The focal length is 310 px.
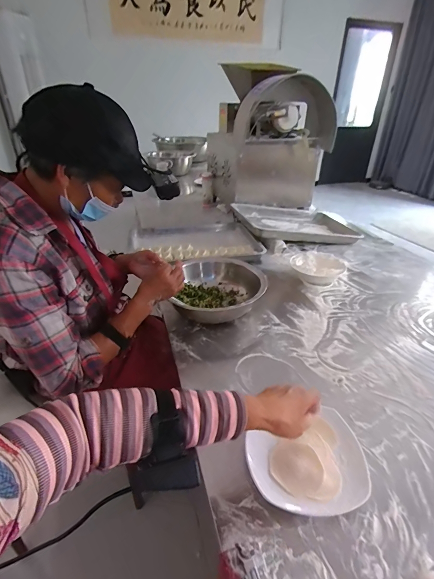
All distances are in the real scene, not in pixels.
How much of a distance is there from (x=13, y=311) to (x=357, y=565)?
0.610 meters

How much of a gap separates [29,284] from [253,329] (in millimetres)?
502

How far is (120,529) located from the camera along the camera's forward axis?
0.970m

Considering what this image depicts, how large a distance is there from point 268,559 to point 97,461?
0.834ft

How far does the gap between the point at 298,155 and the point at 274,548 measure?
1.393 metres

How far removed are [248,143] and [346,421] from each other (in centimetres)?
114.1

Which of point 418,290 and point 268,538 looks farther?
point 418,290

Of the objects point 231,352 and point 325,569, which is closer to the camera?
point 325,569

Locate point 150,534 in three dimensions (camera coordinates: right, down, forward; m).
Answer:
(-0.205, 0.752, 0.953)

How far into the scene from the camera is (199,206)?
175.5 cm

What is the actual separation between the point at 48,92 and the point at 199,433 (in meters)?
0.564

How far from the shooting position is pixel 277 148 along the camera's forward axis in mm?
1357

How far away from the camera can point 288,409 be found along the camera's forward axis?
412 millimetres

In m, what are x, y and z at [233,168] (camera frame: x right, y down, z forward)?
(0.074, -0.556, 1.425)

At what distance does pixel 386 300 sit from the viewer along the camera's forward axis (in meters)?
0.905

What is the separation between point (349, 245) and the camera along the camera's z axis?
4.208 feet

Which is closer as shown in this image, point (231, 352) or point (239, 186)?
point (231, 352)

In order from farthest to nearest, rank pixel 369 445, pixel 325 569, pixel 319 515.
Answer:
pixel 369 445, pixel 319 515, pixel 325 569

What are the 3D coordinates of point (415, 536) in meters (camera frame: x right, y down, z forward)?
(0.263, 0.327, 0.411)

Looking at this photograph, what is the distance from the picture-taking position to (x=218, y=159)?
164.8 centimetres

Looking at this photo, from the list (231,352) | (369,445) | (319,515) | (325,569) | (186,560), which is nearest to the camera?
(325,569)

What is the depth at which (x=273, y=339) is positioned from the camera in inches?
29.62

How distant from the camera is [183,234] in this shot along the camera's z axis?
1321mm
